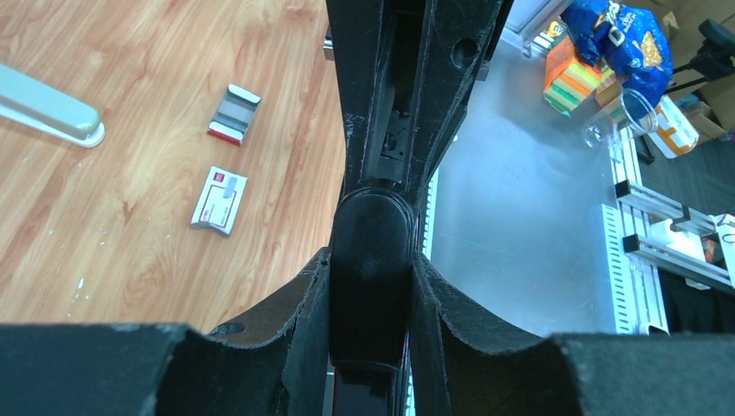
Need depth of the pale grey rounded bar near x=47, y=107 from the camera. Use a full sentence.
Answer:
In camera coordinates, the pale grey rounded bar near x=47, y=107 has a depth of 12.8in.
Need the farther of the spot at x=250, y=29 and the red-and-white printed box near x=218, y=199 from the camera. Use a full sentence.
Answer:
As for the spot at x=250, y=29 and the red-and-white printed box near x=218, y=199, the farther away is the spot at x=250, y=29.
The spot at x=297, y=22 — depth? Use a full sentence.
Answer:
The image puts the spot at x=297, y=22 at a depth of 20.8in.
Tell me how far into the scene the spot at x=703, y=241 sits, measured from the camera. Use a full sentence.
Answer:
Relative to the camera, the spot at x=703, y=241 sits at a depth of 29.6in.
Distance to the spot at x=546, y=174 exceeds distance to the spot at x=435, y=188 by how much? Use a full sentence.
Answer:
The offset in depth of the spot at x=546, y=174 relative to the spot at x=435, y=188 is 4.4in.
